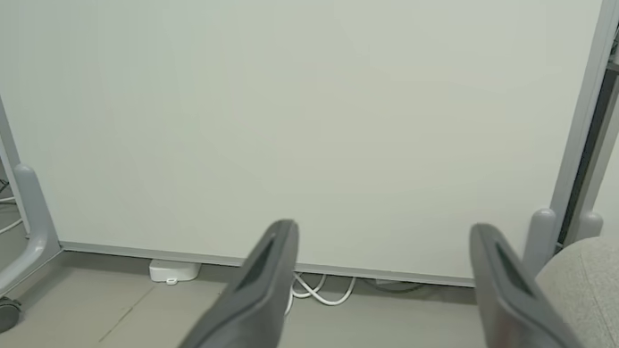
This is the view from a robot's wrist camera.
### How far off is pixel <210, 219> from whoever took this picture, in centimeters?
85.5 centimeters

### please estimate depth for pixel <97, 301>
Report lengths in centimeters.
89.7 centimeters

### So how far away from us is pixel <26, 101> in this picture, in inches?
33.0 inches

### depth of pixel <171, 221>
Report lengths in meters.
0.877 meters

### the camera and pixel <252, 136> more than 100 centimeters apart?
no

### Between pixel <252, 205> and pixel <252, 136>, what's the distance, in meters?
0.133 meters

